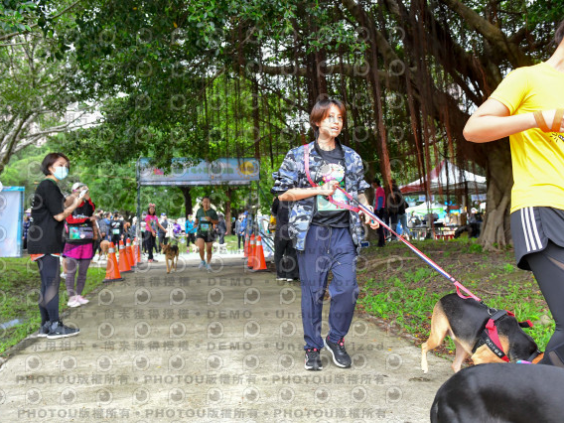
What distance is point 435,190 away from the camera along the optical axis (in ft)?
40.6

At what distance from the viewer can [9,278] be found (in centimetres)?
1085

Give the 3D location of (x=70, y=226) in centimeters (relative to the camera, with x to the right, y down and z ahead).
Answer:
(-263, 19, 674)

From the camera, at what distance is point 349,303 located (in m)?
3.69

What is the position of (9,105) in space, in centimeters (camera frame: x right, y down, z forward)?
(-865, -336, 1731)

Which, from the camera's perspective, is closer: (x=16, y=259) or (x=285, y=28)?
(x=285, y=28)

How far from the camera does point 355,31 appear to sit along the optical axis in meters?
8.39

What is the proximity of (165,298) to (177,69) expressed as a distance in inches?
157

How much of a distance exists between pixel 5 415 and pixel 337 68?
826 centimetres

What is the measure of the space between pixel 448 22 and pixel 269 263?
22.3ft

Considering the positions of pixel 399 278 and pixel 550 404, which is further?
pixel 399 278

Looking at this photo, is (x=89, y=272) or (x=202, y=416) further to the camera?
(x=89, y=272)

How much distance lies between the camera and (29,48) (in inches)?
650

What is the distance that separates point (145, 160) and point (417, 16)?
8.39 m

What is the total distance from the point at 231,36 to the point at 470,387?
831 cm

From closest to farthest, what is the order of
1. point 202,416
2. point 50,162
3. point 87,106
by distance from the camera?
point 202,416 → point 50,162 → point 87,106

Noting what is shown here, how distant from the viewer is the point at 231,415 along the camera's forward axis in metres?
2.85

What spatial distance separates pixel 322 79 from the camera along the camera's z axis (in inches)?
334

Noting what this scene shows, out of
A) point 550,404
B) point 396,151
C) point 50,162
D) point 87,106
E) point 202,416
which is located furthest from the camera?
point 87,106

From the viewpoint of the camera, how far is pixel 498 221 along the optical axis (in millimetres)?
9380

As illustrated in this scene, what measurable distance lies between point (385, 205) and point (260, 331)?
35.2 ft

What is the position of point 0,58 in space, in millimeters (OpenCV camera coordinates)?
(-8290, -4520, 16064)

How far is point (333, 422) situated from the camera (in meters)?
2.73
